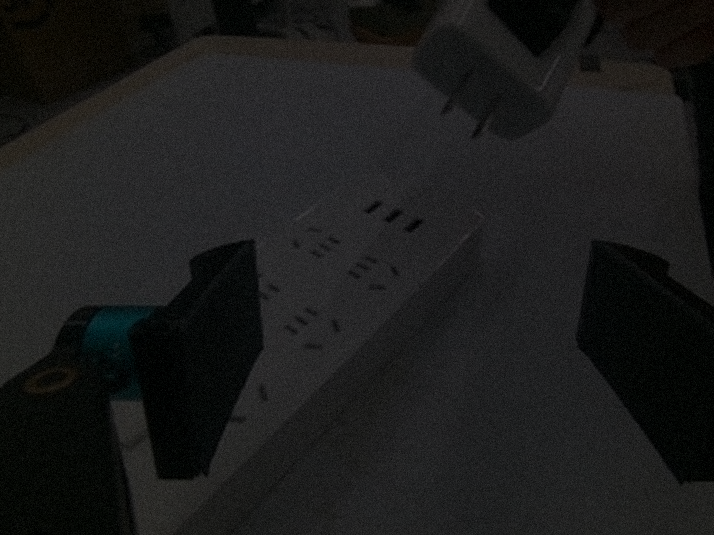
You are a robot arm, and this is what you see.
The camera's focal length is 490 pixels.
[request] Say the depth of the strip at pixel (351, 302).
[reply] roughly 8.7 inches
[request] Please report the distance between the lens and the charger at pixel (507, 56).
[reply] roughly 5.7 inches
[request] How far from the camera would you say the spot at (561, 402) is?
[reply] roughly 8.1 inches
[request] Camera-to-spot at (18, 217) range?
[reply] roughly 13.7 inches
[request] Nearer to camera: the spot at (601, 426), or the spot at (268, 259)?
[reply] the spot at (601, 426)
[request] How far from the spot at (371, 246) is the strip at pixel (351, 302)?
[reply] roughly 1.5 inches
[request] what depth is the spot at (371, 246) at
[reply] roughly 9.7 inches
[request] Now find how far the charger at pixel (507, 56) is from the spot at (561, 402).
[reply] roughly 5.7 inches
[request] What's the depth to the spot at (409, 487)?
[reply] roughly 7.3 inches
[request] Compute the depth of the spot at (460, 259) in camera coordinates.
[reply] roughly 9.8 inches
